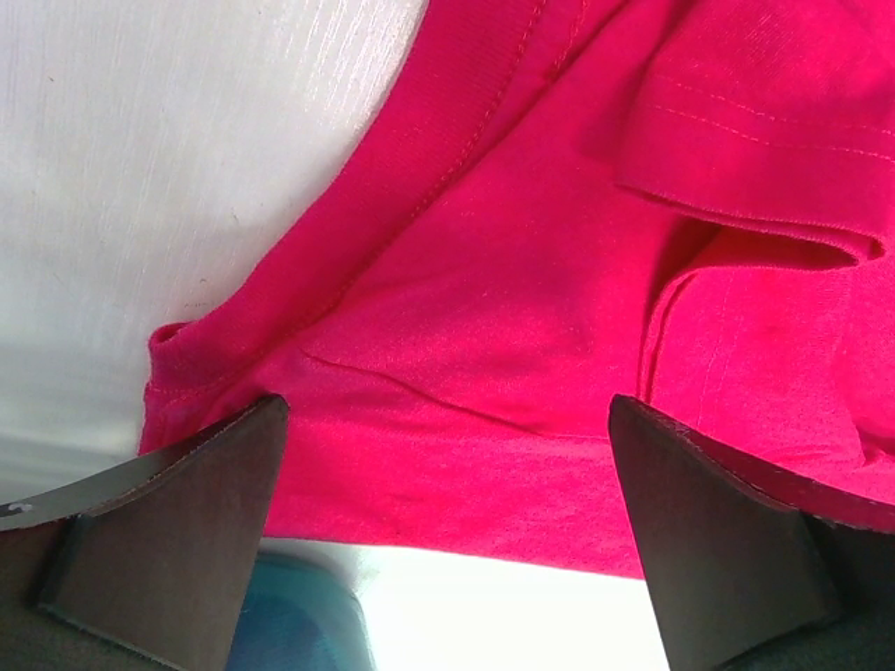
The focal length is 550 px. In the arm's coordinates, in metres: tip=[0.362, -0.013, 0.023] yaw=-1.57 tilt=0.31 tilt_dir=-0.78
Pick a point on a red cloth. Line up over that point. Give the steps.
Red cloth: pixel (597, 199)
Where the gripper would land: (435, 380)
Offset right in the picture ≈ 0.045 m
Offset up in the picture ≈ 0.049 m
Picture right, in the arm's axes = (cos(yaw), sin(yaw)) = (cos(-1.57), sin(-1.57)) = (0.001, -1.000)
Picture up, in the arm's axes = (-sin(yaw), cos(yaw)) = (1.000, 0.001)
Move = offset right × picture right + offset up × picture up = 0.045 × (0.001, -1.000) + 0.049 × (1.000, 0.001) = (0.049, -0.045) m
New position = tip + move = (0.362, -0.013) + (0.049, -0.045) = (0.411, -0.058) m
Distance to move = √(0.049² + (-0.045)²) = 0.067 m
Lined up before moving (within 0.02 m)? 0.067 ≥ 0.02, so no
